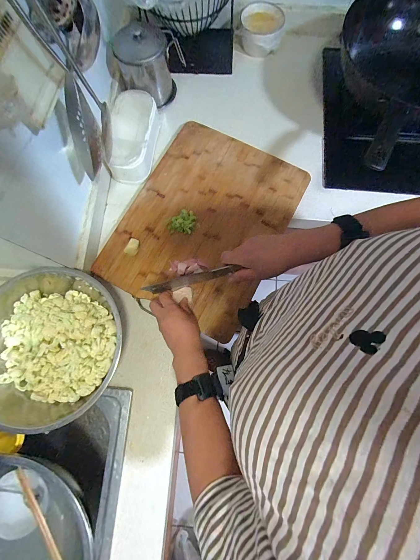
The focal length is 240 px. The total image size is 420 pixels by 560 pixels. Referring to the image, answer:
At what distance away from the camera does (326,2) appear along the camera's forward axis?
2.111ft

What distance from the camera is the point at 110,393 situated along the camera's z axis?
1.627ft

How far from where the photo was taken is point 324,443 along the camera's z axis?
0.15 meters

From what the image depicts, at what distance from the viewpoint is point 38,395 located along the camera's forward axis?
45.8 centimetres

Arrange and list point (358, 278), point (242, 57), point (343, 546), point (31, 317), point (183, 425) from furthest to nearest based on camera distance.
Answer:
point (242, 57) > point (31, 317) > point (183, 425) > point (358, 278) > point (343, 546)

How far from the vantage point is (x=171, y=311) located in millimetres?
429

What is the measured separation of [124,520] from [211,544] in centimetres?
33.2

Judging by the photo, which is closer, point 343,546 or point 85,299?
point 343,546

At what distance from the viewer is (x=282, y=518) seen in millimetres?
165

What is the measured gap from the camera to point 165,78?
596mm

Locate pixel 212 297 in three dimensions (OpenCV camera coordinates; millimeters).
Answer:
(6, 39, 524)

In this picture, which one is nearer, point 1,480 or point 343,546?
point 343,546

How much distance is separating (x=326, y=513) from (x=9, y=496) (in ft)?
2.34

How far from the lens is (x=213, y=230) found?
1.812ft

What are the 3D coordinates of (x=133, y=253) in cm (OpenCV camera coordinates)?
(-16.7, -5.7, 52.1)

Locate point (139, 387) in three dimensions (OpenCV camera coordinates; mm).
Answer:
(-145, 222, 498)

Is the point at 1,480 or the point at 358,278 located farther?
the point at 1,480

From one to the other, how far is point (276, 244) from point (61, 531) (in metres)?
0.72

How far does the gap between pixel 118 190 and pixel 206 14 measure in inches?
16.70

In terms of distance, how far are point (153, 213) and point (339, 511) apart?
547mm

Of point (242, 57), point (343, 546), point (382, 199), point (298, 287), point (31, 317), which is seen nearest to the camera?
point (343, 546)

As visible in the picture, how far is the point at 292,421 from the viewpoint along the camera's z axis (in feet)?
0.57

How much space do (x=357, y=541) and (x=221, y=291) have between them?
0.42 meters
